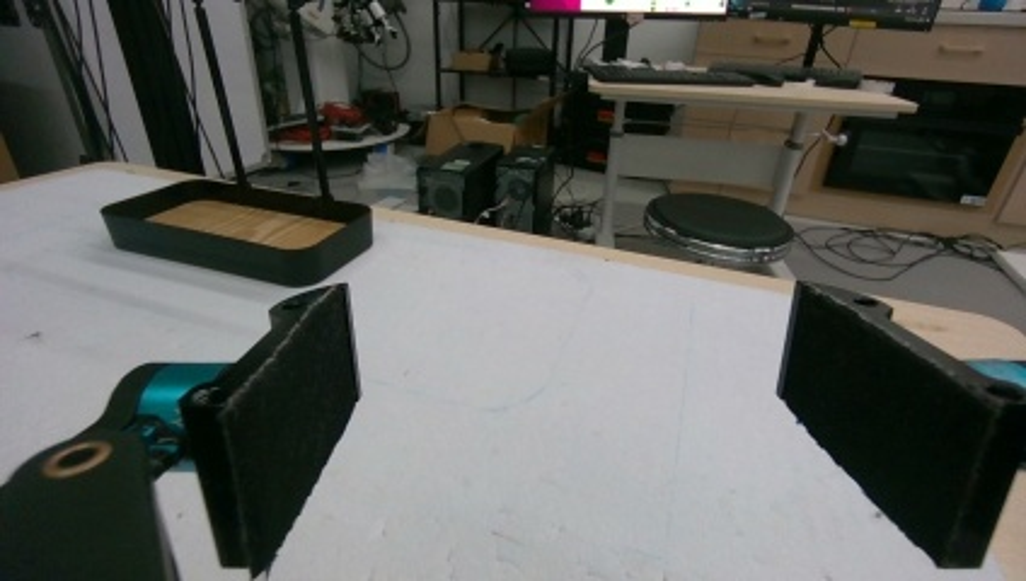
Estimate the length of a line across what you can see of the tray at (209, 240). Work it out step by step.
Actual size ≈ 21.3 cm
Edges: (103, 208), (363, 251)
Apparent size = sqrt((363 - 103)^2 + (251 - 208)^2) = 264 px
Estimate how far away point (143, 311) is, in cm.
33.8
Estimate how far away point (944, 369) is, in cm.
6.6
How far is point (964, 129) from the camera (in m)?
2.05
